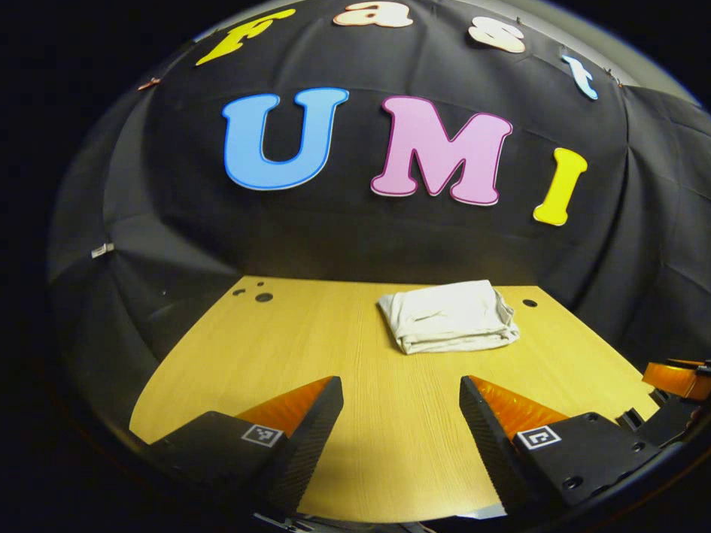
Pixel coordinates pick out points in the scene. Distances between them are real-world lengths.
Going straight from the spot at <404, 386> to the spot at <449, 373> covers 96 mm.
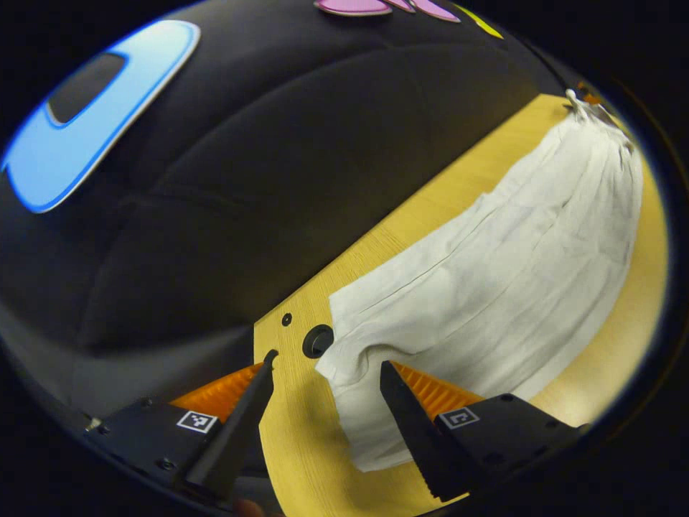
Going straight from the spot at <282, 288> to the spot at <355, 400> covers 219 mm.
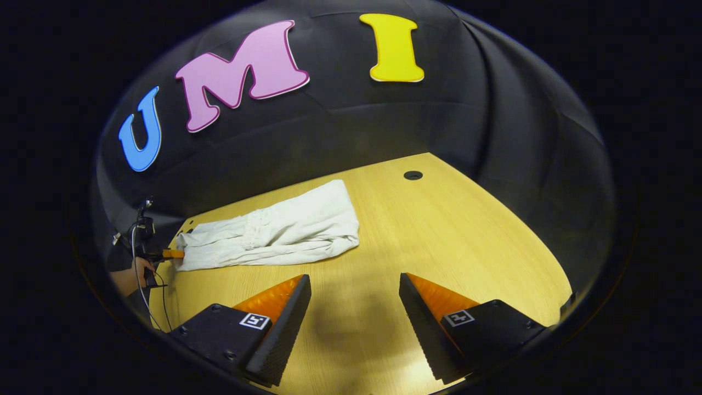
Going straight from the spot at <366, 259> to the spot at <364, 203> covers 179 mm.
